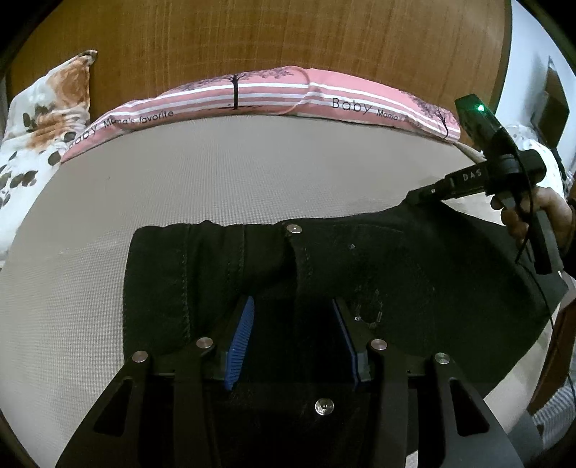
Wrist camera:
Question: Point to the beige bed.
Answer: x=252, y=173

